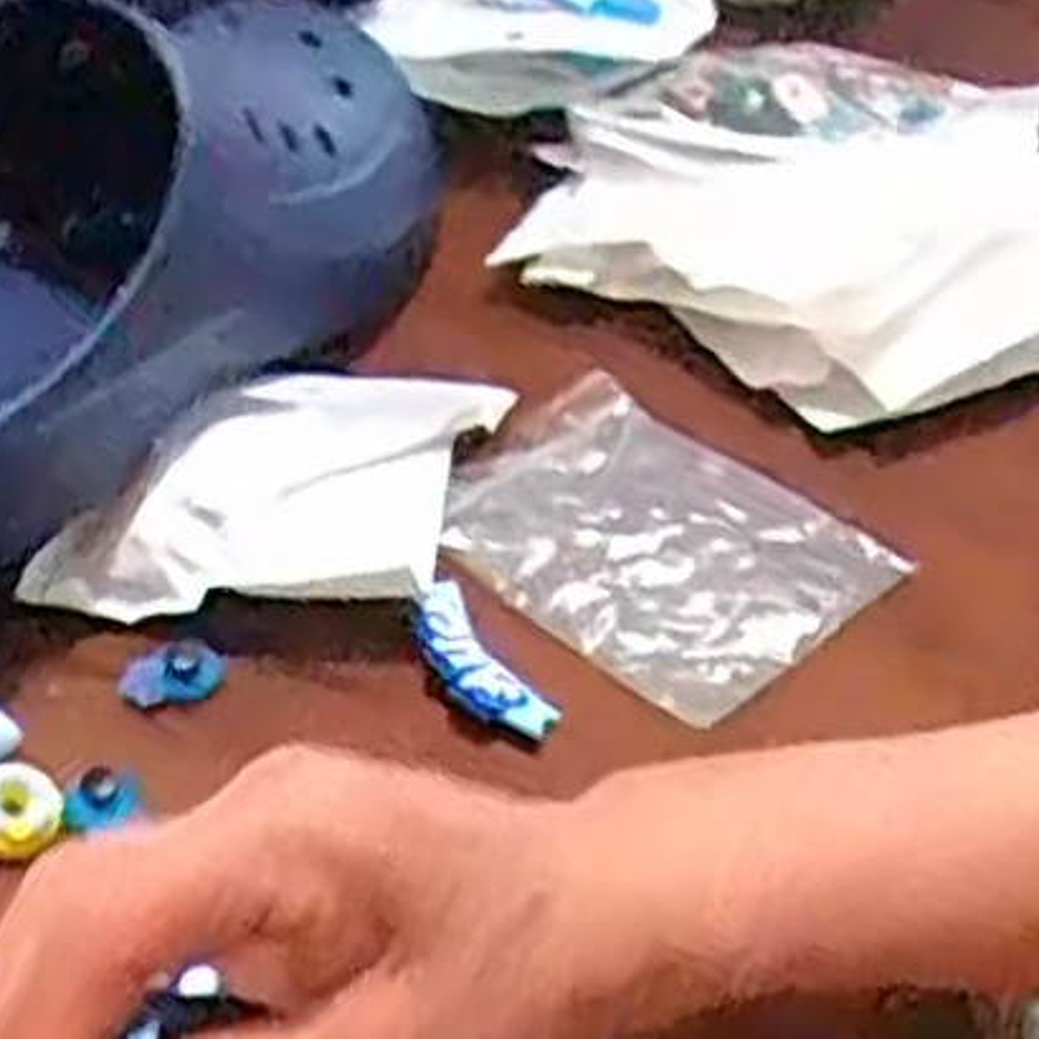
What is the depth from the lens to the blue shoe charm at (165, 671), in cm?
47.5
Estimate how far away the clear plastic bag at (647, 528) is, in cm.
50.4
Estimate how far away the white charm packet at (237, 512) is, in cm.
51.3
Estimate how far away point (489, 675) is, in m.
0.468
